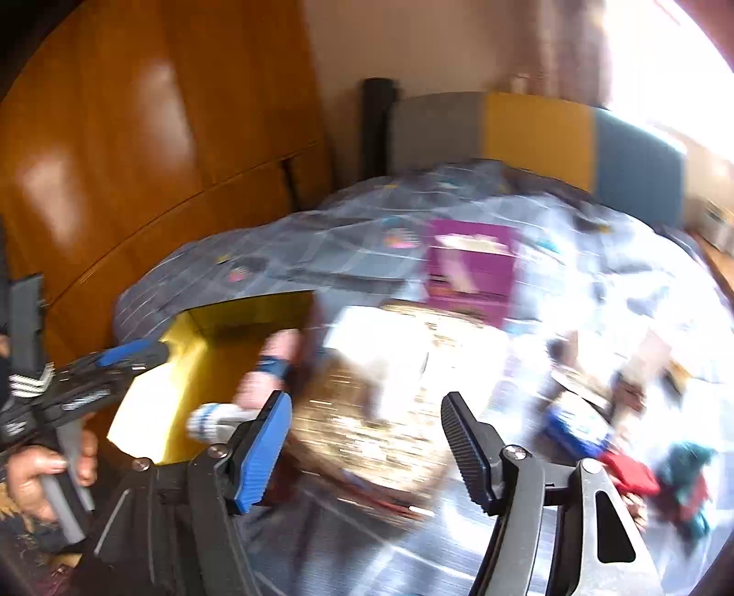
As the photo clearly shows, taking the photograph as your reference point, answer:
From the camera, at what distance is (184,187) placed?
0.81m

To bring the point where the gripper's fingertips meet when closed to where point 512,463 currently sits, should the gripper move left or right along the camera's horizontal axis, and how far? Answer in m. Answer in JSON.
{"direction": "right", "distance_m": 0.042}

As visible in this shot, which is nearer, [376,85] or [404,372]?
[404,372]

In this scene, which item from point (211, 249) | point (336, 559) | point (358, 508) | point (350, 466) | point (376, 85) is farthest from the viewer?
point (376, 85)

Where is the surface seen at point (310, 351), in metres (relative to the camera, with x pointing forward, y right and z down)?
(0.341, -0.067, 0.039)

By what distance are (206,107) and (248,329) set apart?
3.227 feet

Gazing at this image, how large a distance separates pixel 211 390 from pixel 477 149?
0.99m

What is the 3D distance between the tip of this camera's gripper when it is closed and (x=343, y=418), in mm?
55

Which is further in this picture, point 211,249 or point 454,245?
point 211,249

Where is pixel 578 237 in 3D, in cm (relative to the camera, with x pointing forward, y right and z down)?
(51.4, 51.5, -19.9)

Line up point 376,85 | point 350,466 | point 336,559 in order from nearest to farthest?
point 350,466, point 336,559, point 376,85

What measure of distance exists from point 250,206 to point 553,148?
1.19m

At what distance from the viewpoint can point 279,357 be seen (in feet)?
1.07

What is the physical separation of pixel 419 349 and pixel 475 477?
0.12m

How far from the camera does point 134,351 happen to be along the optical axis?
151 millimetres

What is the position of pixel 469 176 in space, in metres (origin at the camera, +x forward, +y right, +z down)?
(0.733, 0.316, -0.435)

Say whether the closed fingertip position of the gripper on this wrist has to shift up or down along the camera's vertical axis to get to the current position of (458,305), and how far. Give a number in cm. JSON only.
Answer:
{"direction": "up", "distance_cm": 5.2}

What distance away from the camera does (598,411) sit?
21.5cm

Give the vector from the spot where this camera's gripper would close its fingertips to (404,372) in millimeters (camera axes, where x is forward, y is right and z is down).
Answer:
(41, 23, -4)

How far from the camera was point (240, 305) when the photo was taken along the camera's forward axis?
424 mm

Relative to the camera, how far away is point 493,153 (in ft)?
2.43

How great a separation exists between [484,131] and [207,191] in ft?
3.41

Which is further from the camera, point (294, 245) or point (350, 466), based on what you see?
point (294, 245)

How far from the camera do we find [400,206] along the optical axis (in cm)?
66.9

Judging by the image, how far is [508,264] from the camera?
247 millimetres

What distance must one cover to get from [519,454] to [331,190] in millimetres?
1591

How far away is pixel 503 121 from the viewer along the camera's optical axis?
67.0 cm
